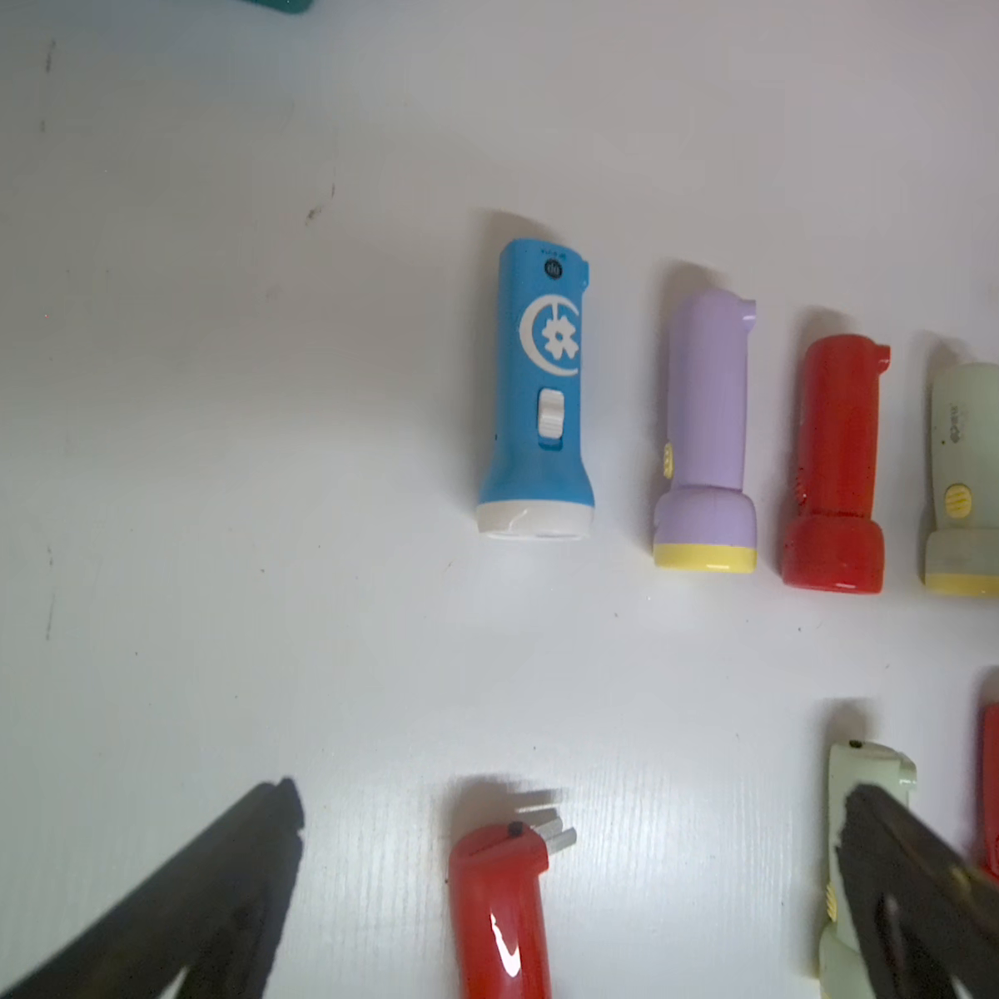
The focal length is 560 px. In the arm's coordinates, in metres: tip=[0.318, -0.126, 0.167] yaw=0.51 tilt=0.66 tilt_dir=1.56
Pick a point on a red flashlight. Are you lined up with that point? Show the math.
Red flashlight: pixel (835, 539)
Spot straight below the gripper: (440, 657)
Offset right in the picture ≈ 0.177 m
Offset up in the picture ≈ 0.048 m
Picture right, in the arm's axes = (cos(yaw), sin(yaw)) = (cos(0.51), sin(0.51)) = (0.873, 0.488)
Picture up, in the arm's axes = (-sin(yaw), cos(yaw)) = (-0.488, 0.873)
Move = offset right × picture right + offset up × picture up = 0.177 × (0.873, 0.488) + 0.048 × (-0.488, 0.873) = (0.131, 0.128) m
New position = tip + move = (0.318, -0.126) + (0.131, 0.128) = (0.449, 0.002) m
Length of the move = √(0.131² + 0.128²) = 0.183 m
Lined up (within 0.02 m)? 0.183 ≥ 0.02, so no
